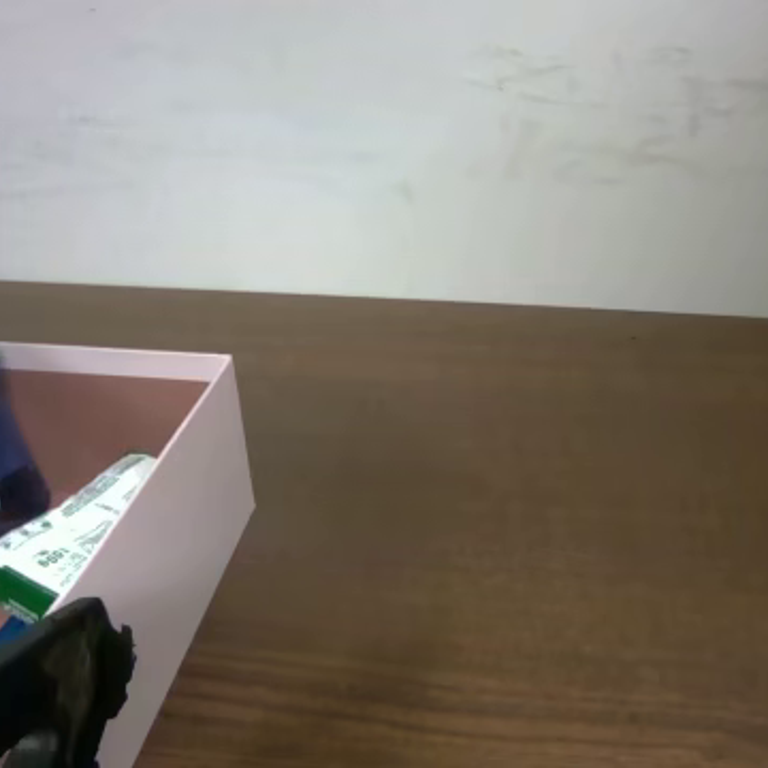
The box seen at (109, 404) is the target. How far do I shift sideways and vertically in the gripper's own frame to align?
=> The alignment correction needed for the box seen at (109, 404) in the tool frame is 6.7 in left and 3.2 in down.
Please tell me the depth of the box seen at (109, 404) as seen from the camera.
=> The z-distance from the camera to the box is 13.4 in.
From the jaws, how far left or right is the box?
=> In the left-right direction, the box is displaced from the claw by 6.7 in left.
